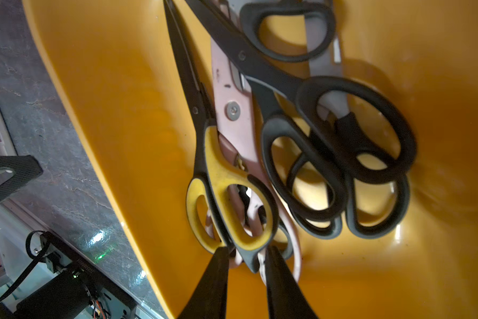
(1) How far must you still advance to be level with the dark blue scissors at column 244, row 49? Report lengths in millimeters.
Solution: The forward offset of the dark blue scissors at column 244, row 49 from the gripper's fingertips along the gripper's pointing direction is 53 millimeters.
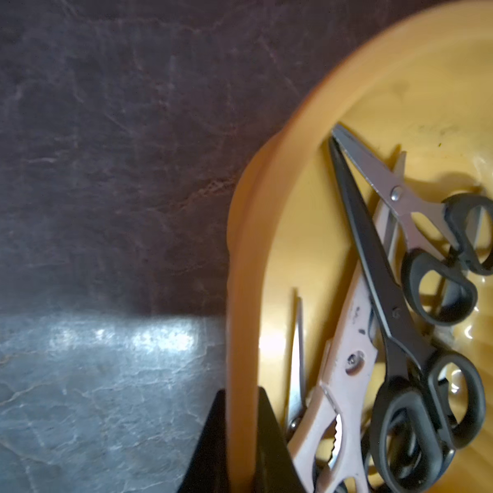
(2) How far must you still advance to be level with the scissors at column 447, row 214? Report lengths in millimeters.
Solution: The forward offset of the scissors at column 447, row 214 from the gripper's fingertips along the gripper's pointing direction is 51 millimeters.
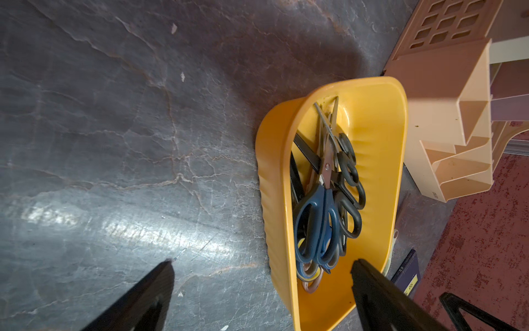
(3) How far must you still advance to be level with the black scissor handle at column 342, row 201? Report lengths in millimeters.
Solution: The forward offset of the black scissor handle at column 342, row 201 from the gripper's fingertips along the gripper's pointing direction is 108 millimeters.
